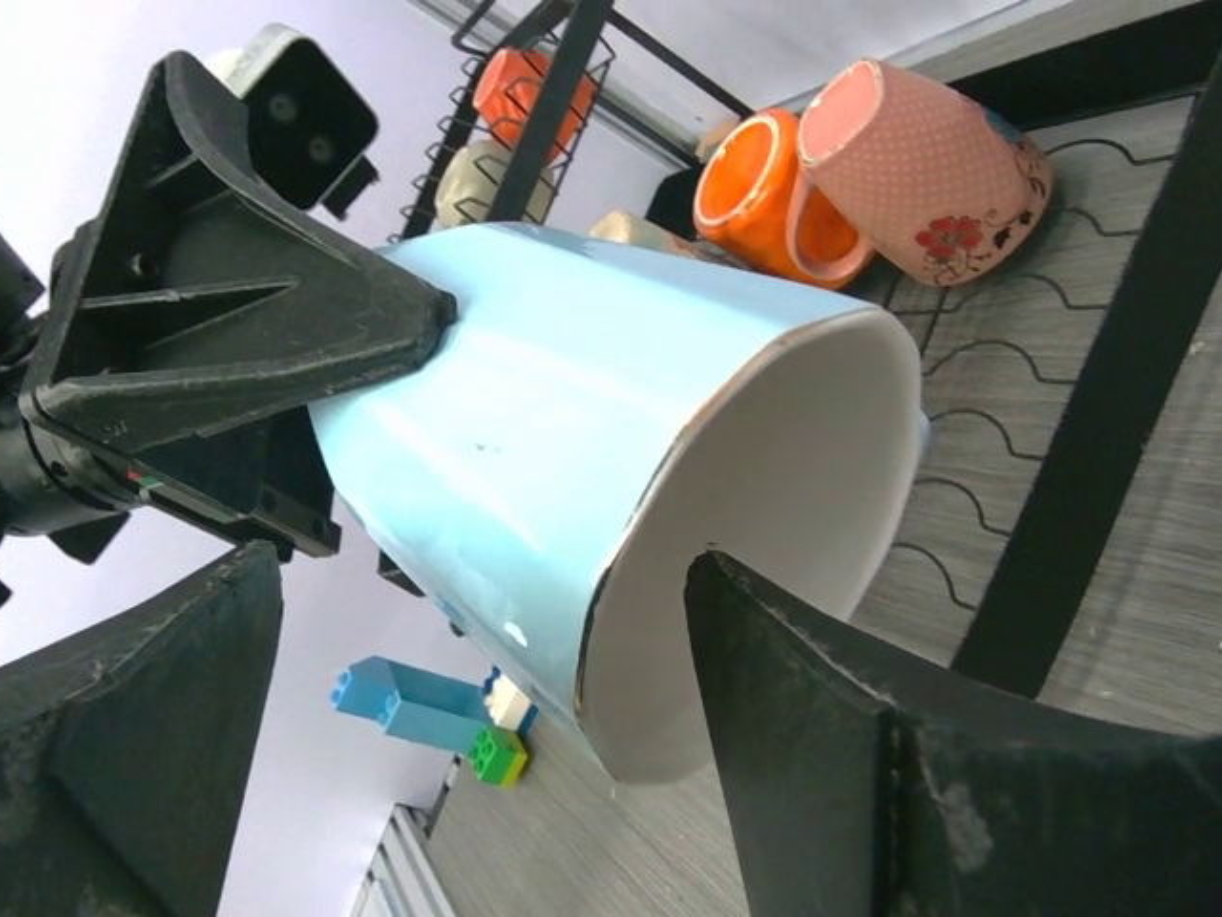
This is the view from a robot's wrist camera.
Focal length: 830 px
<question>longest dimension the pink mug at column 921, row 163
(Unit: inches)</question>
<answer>about 4.8 in</answer>
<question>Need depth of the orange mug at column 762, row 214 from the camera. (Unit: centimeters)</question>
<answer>about 45.8 cm</answer>
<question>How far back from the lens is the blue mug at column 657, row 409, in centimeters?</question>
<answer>about 10.6 cm</answer>
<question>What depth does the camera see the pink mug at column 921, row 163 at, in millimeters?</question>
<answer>about 378 mm</answer>
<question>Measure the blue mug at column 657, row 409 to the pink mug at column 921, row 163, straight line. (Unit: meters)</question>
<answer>about 0.349 m</answer>
